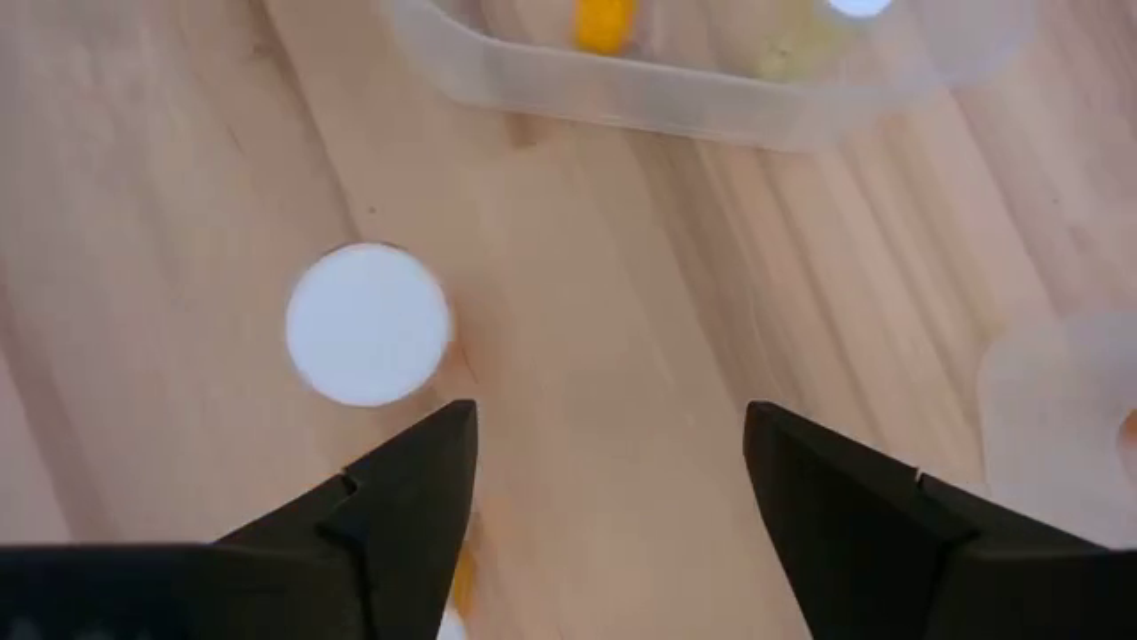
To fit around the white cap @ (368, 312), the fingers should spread 4.4 cm.
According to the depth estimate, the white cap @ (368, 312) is 15.6 cm from the camera.
